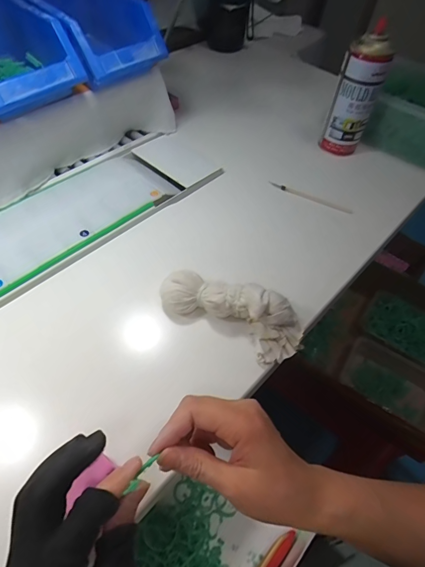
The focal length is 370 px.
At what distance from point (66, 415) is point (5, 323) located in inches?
8.14

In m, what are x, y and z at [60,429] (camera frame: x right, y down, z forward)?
(-0.286, 0.274, 0.696)

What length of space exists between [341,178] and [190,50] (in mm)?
528

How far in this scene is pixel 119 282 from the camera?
2.445ft

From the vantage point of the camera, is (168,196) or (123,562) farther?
(168,196)

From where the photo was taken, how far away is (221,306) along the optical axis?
1.273 feet

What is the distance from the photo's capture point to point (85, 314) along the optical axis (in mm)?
732

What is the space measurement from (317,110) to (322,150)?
6.5cm

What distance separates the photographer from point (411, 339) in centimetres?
68.4

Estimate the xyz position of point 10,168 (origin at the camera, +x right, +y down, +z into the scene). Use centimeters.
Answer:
(-25.4, -14.5, 46.7)

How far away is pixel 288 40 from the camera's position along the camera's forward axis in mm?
1076

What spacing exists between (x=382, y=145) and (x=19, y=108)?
0.587 meters

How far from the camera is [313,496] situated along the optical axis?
0.253 m

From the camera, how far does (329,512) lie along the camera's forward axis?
25.2 cm

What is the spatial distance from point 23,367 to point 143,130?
474mm

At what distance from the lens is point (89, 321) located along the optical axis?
73.6 centimetres

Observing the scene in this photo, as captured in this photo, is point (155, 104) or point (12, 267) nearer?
point (12, 267)

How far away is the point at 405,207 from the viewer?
697 millimetres

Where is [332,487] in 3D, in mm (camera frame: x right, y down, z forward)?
(85, 145, 263)

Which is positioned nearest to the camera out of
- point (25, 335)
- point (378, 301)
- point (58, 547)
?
point (58, 547)

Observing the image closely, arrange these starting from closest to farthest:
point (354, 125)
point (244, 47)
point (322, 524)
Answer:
1. point (322, 524)
2. point (354, 125)
3. point (244, 47)

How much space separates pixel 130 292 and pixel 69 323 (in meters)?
0.132

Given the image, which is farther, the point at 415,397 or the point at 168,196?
the point at 415,397
